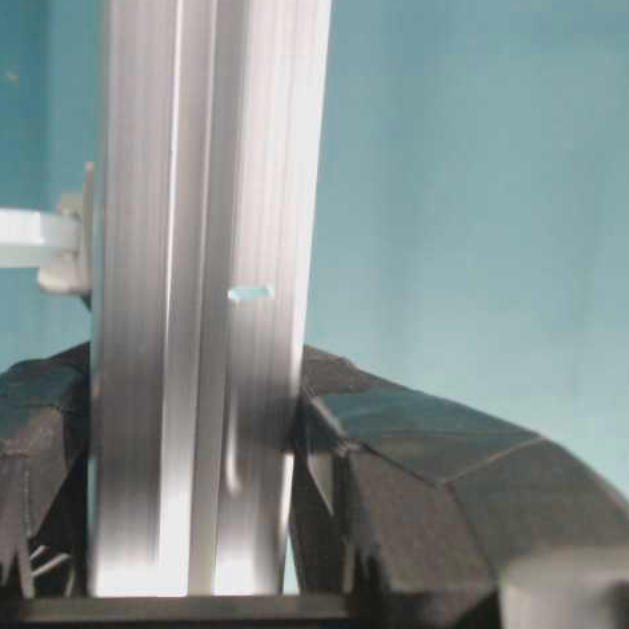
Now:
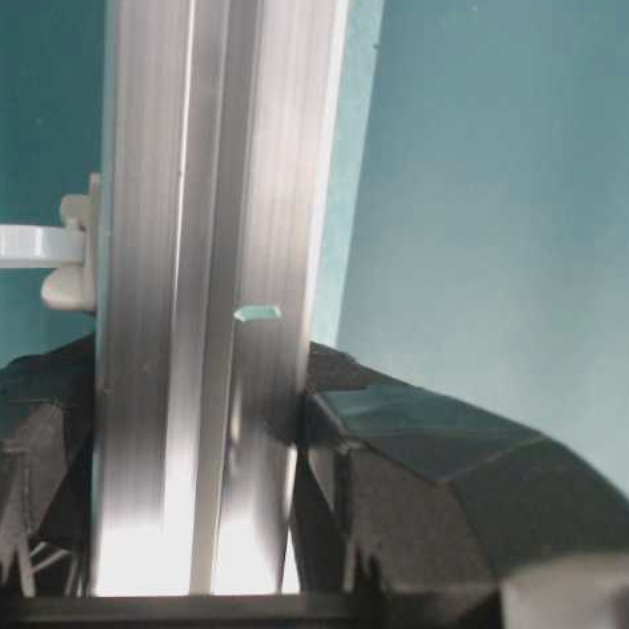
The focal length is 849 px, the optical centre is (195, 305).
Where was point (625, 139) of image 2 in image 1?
[418, 187]
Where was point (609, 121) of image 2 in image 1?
[407, 177]
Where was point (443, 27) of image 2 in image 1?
hidden
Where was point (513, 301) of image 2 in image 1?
[363, 287]
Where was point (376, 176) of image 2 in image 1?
hidden
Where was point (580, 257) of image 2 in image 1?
[400, 258]
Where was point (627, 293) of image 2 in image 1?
[431, 279]
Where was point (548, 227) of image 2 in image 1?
[379, 240]
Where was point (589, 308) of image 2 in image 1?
[410, 289]
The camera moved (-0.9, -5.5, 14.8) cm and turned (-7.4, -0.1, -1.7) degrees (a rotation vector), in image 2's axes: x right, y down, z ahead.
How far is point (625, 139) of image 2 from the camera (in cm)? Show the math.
Same point in image 1: (418, 187)
Lens distortion: small
Without the rotation = (418, 187) rotated by (7.4, 0.1, 1.7) degrees = (431, 79)
Shift in x = 431 − 625 = -194 px
Pixels from centre = 431 − 195 = 236 px
Depth = (focal length × move right − pixels from centre × move ahead) / shift = (849 × (-0.9) − 236 × 14.8) / (-194) = (-764.1 − 3492.8) / (-194) = -4256.9 / (-194) = 21.9 cm
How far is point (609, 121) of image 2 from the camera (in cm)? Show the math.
Same point in image 1: (407, 177)
Lens distortion: small
Without the rotation = (407, 177) rotated by (7.4, 0.1, 1.7) degrees = (420, 69)
Shift in x = 420 − 609 = -189 px
Pixels from centre = 420 − 195 = 225 px
Depth = (focal length × move right − pixels from centre × move ahead) / shift = (849 × (-0.9) − 225 × 14.8) / (-189) = (-764.1 − 3330) / (-189) = -4094.1 / (-189) = 21.7 cm
